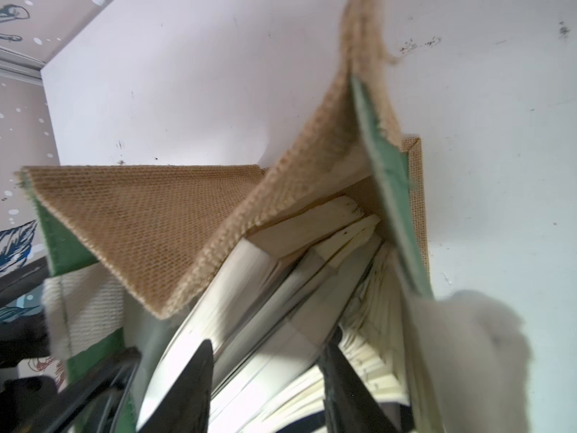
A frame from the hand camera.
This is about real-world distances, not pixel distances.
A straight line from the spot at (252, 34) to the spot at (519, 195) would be 31.7 cm long.
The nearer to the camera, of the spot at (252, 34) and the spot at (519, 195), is the spot at (519, 195).
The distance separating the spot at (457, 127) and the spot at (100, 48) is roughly 56.2 cm.
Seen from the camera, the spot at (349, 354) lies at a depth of 12.8 cm.
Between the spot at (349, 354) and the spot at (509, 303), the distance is 19.4 cm.
